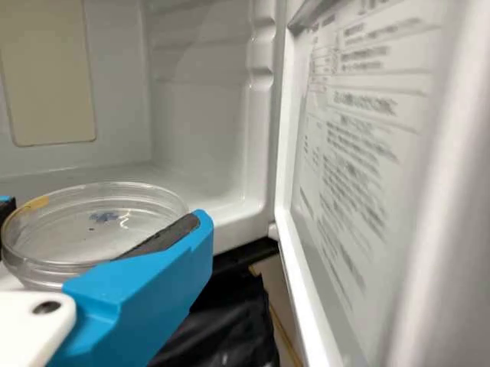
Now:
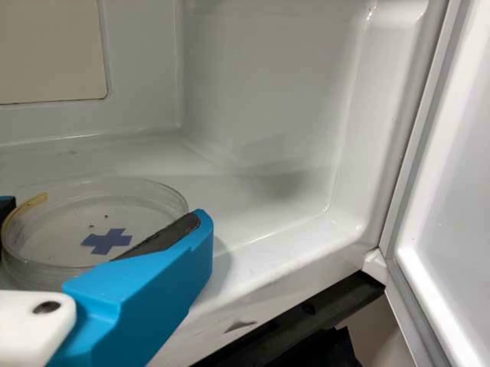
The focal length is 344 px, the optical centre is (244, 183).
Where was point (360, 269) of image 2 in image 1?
[266, 235]
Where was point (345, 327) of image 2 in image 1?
[260, 274]
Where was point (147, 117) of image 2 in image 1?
[124, 152]
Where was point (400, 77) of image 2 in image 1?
[267, 116]
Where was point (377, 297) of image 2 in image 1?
[276, 250]
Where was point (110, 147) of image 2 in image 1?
[98, 174]
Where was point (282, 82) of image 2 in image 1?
[212, 123]
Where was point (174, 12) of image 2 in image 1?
[142, 80]
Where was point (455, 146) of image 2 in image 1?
[292, 150]
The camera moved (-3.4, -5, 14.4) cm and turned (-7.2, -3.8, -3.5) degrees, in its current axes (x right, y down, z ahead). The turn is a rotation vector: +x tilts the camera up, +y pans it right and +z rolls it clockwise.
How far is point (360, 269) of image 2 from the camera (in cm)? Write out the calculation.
Match in image 1: (266, 235)
Lens distortion: small
Without the rotation = (266, 235) rotated by (7.2, 3.8, 3.5) degrees = (287, 194)
Shift in y = 194 - 269 = -75 px
Pixels from centre = 194 - 183 = 11 px
Depth = (focal length · move down - pixels from centre · move ahead) / shift = (344 · (-5) - 11 · 14.4) / (-75) = (-1720 - 158.4) / (-75) = -1878.4 / (-75) = 25.0 cm
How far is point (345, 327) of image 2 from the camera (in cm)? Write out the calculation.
Match in image 1: (260, 274)
Lens distortion: small
Without the rotation = (260, 274) rotated by (7.2, 3.8, 3.5) degrees = (278, 231)
Shift in y = 231 - 327 = -96 px
Pixels from centre = 231 - 183 = 48 px
Depth = (focal length · move down - pixels from centre · move ahead) / shift = (344 · (-5) - 48 · 14.4) / (-96) = (-1720 - 691.2) / (-96) = -2411.2 / (-96) = 25.1 cm
